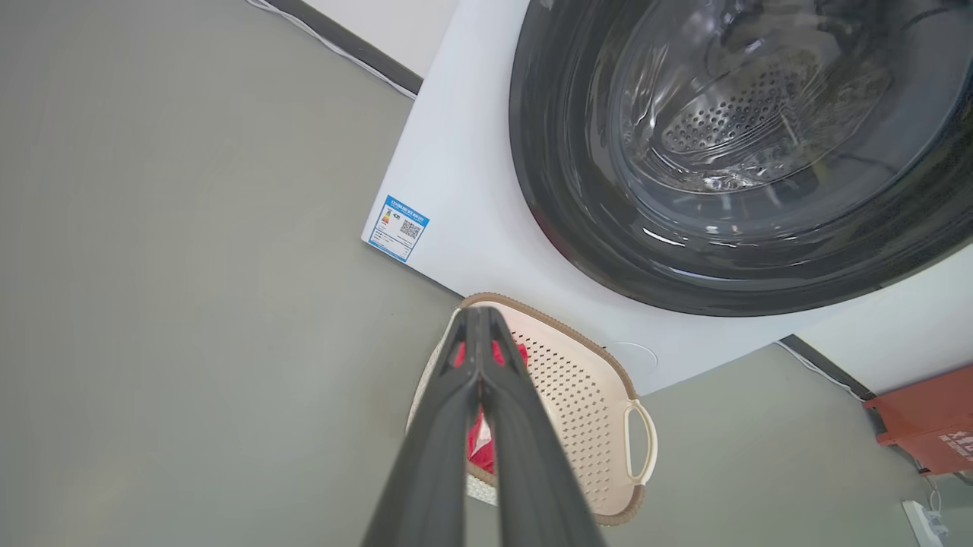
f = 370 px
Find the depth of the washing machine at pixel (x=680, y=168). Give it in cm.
It's roughly 43.1 centimetres from the lens.

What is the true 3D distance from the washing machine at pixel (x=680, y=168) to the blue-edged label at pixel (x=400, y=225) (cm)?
I get 38.0 centimetres.

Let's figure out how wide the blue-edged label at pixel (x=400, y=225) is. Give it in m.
I'd estimate 0.068 metres.

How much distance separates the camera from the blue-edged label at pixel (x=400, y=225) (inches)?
I'd say 21.9 inches.

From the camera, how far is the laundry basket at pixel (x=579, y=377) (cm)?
56.7 centimetres from the camera.

